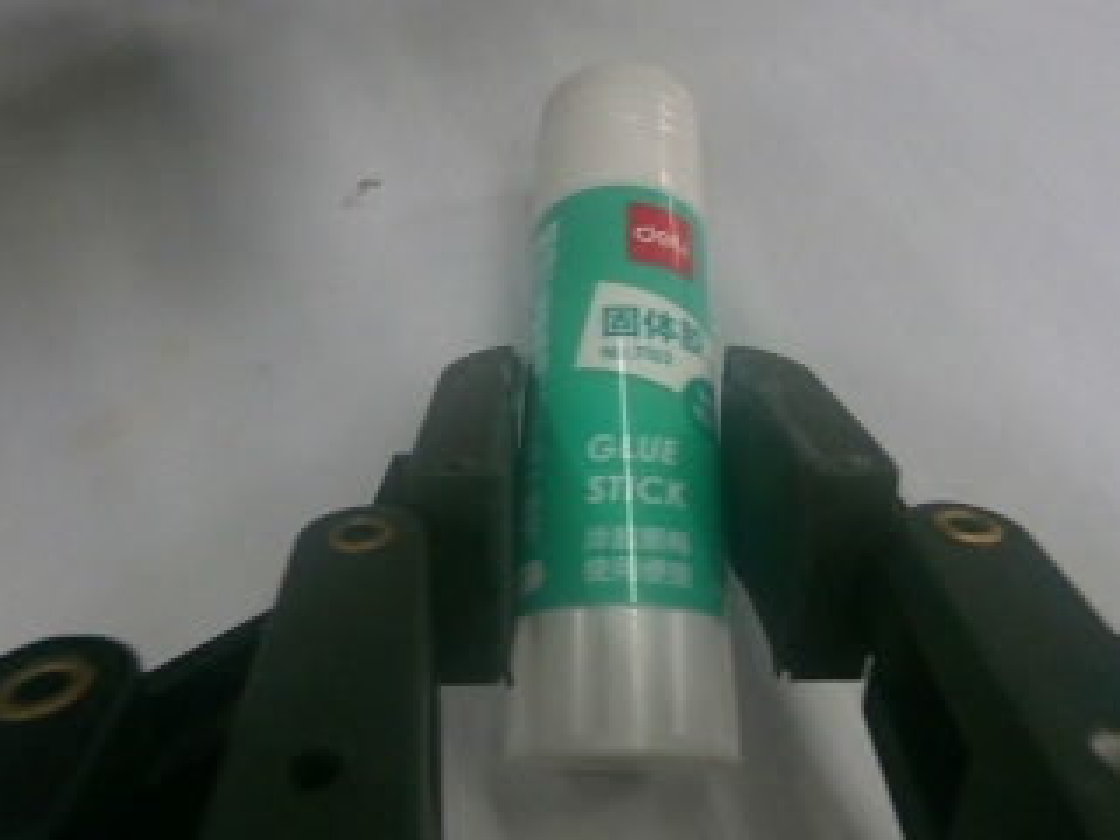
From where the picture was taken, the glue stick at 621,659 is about 7.0 cm away.
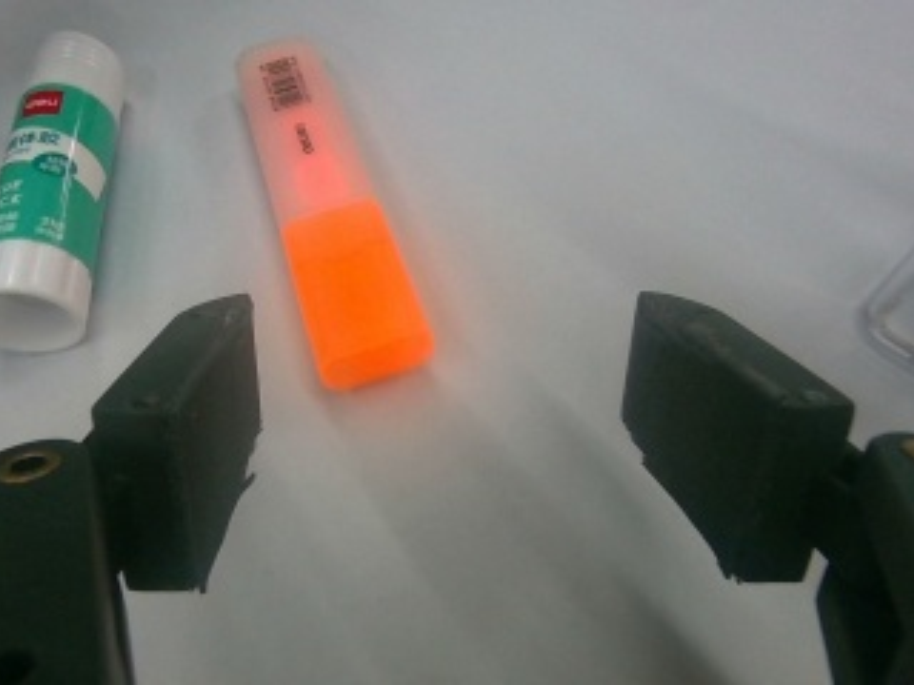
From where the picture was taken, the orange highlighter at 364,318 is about 12.6 cm away.
